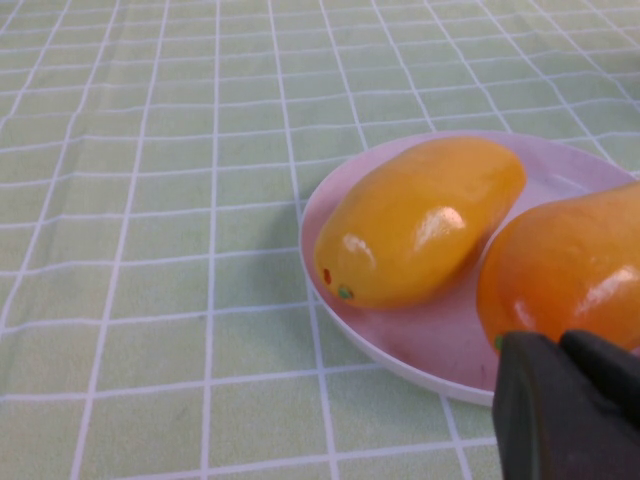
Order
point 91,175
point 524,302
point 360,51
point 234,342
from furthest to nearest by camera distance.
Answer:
point 360,51 → point 91,175 → point 234,342 → point 524,302

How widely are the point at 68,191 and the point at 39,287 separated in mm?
79

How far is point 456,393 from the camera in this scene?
0.768 feet

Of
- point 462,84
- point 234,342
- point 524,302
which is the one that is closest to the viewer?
point 524,302

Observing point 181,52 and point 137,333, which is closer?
point 137,333

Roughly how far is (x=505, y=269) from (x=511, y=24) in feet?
1.196

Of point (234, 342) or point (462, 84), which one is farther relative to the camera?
point (462, 84)

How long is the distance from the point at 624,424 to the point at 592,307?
141 mm

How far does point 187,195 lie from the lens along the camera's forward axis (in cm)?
35.3

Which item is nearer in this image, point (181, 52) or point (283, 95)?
point (283, 95)

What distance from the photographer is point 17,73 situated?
47.2cm

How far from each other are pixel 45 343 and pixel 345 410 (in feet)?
0.451

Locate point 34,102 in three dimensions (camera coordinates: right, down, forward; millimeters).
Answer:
(-202, -108, 438)

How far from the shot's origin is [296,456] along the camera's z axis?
0.231 metres

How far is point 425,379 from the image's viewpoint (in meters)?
0.235

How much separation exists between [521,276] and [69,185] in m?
0.266

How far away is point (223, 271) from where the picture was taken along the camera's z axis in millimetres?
306

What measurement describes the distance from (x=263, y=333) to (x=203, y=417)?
4.8 cm

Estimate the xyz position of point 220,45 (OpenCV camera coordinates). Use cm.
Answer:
(-7.9, -17.2, 50.2)

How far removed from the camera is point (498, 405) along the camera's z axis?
11.3cm

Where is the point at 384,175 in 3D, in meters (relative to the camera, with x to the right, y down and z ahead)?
(0.030, -0.035, 0.269)

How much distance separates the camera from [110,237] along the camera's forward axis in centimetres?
32.7

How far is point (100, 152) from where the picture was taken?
0.388 meters
